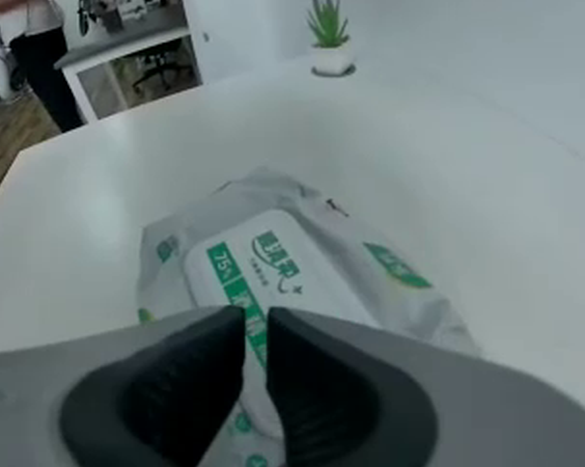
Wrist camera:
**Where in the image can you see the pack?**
<284, 247>

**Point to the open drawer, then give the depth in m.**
This photo doesn't show any open drawer.

